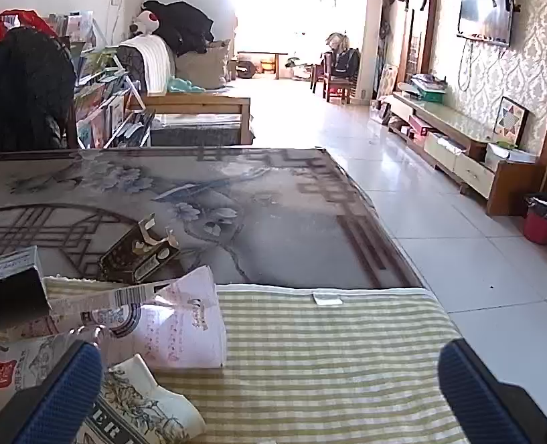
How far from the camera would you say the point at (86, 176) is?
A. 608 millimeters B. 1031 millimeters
A
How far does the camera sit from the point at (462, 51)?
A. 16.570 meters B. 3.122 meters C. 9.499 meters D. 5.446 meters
B
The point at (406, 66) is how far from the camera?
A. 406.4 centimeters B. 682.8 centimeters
A
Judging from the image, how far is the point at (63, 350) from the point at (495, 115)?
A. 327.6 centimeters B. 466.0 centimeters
A
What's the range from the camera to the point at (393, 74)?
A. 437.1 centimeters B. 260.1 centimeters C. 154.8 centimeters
A
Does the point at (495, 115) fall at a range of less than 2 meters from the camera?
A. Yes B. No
B
